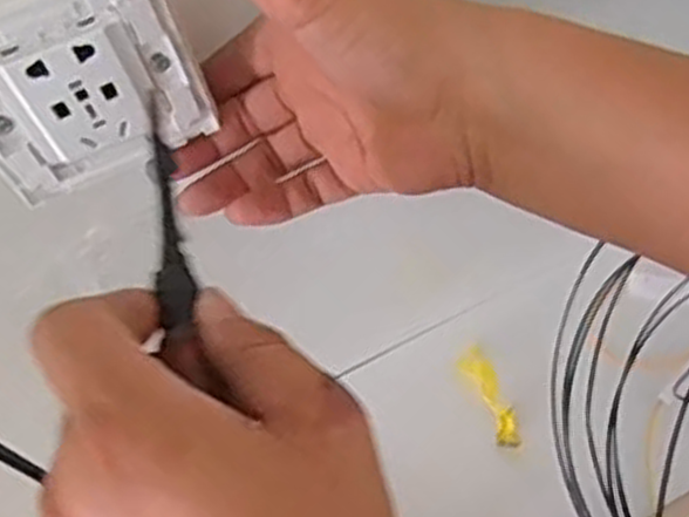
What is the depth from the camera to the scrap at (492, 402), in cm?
66.8
